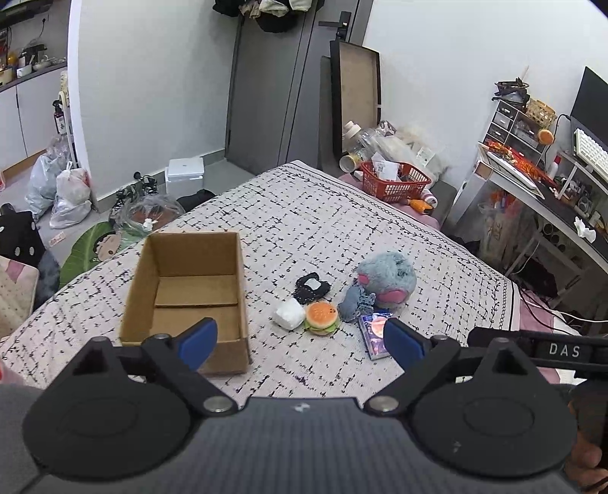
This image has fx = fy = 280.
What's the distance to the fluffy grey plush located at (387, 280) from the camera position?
About 0.408 m
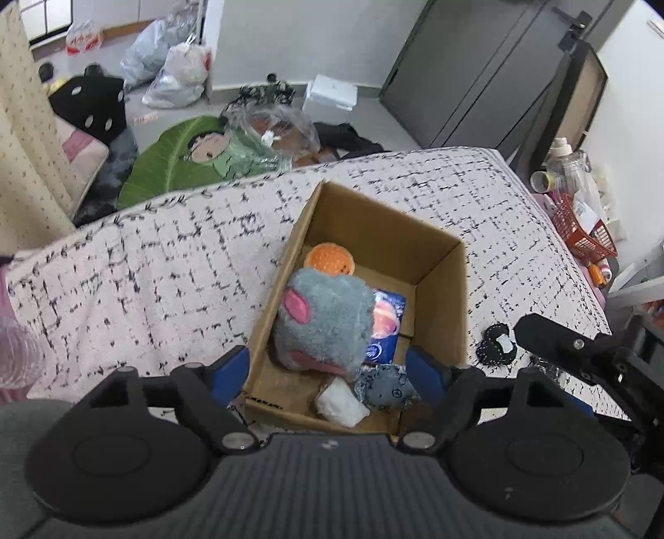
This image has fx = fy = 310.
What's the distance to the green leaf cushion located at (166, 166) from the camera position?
About 0.859 m
